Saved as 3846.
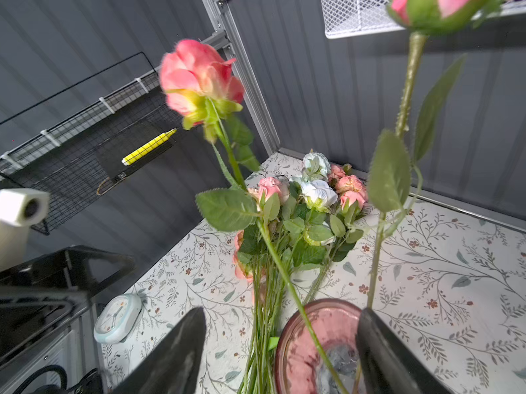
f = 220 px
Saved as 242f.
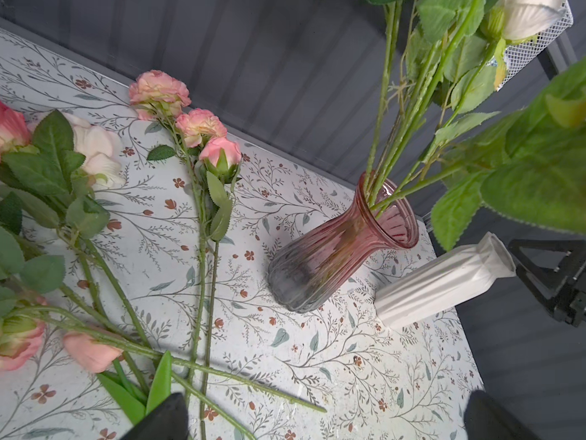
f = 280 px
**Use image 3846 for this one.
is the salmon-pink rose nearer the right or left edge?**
right

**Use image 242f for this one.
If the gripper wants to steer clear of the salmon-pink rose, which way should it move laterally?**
right

